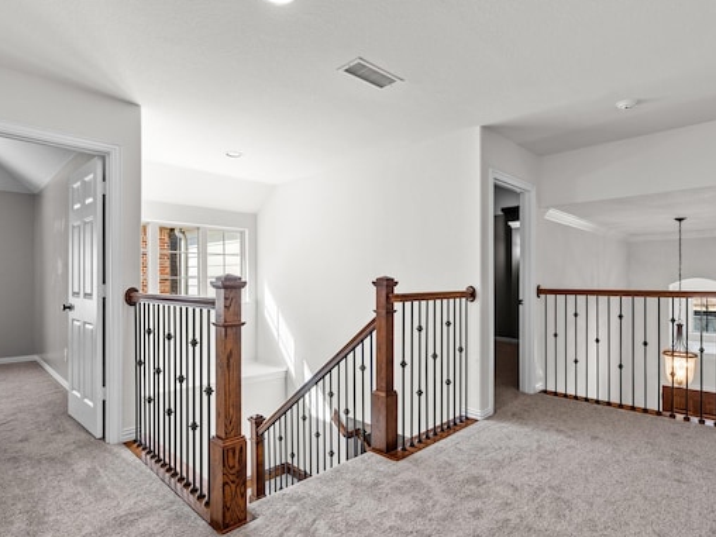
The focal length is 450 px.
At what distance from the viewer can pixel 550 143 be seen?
418 centimetres

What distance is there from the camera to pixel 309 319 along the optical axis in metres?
5.67

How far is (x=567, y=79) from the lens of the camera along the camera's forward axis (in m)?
2.89

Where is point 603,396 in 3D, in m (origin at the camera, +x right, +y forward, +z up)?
(3.63, 6.54, -1.89)

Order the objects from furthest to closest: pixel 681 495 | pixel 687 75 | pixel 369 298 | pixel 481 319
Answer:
1. pixel 369 298
2. pixel 481 319
3. pixel 687 75
4. pixel 681 495

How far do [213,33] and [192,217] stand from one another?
399cm

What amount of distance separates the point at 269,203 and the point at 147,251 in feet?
5.54

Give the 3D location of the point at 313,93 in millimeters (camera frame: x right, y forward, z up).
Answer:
(-301, 3136, 1194)

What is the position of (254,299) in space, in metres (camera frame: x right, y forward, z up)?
(-1.50, 6.61, -0.46)

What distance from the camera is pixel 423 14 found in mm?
2224

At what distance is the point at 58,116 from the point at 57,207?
2.42 metres

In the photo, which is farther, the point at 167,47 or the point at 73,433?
the point at 73,433

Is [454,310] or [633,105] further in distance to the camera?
[454,310]

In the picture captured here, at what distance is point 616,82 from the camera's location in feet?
9.56

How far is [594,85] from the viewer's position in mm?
2961

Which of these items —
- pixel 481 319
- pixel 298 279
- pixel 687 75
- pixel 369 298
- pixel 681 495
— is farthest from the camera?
pixel 298 279

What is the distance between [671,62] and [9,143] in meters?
5.86

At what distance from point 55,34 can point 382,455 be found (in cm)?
302

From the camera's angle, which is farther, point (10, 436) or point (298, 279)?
point (298, 279)

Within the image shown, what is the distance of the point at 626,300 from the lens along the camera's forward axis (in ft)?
22.7

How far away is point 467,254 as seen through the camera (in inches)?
152

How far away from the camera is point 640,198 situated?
405 centimetres

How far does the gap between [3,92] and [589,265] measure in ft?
20.2
